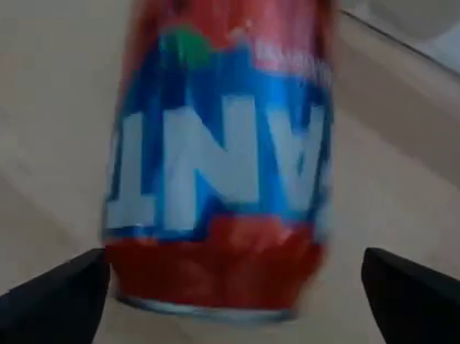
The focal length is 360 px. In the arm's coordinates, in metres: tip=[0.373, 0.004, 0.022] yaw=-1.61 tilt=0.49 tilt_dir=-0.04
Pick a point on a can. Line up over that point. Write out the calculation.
Can: at (216, 228)
Spot straight below the gripper: (231, 260)
Error right in the image ~ -0.006 m
Error up in the image ~ 0.009 m
Image right, in the arm's axes = (cos(yaw), sin(yaw)) = (cos(-1.61), sin(-1.61)) = (-0.039, -0.999)
Image up, in the arm's axes = (-sin(yaw), cos(yaw)) = (0.999, -0.039)
Move = error right * image right + error up * image up = -0.006 * (-0.039, -0.999) + 0.009 * (0.999, -0.039) = (0.009, 0.006) m
Target = tip + move = (0.373, 0.004) + (0.009, 0.006) = (0.382, 0.010) m
Distance to move = sqrt(0.009**2 + 0.006**2) = 0.011 m
Lined up before moving (within 0.02 m)? 0.011 < 0.02, so yes
